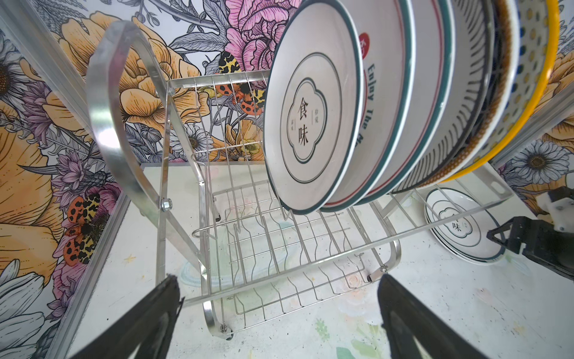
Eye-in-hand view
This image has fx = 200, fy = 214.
Teleop check — nudging the hand 100 mm forward, would it still be short of the steel dish rack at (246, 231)?
Answer: Yes
does the gripper need to shift right to line up with the steel dish rack
Answer: No
Which direction and how far sideways to align the fingertips with the plain white plate at (433, 68)?
Answer: 94 mm right
From the tips of the fingers, how far forward along the approach axis is the plain white plate at (433, 68)?
Answer: 72 mm
